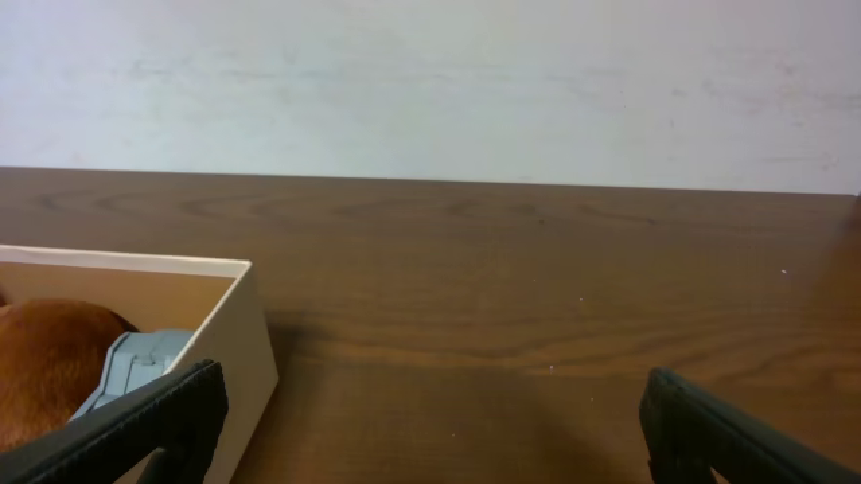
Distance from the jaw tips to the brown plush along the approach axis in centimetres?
11.9
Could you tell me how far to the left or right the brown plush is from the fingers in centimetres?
left: 20.0
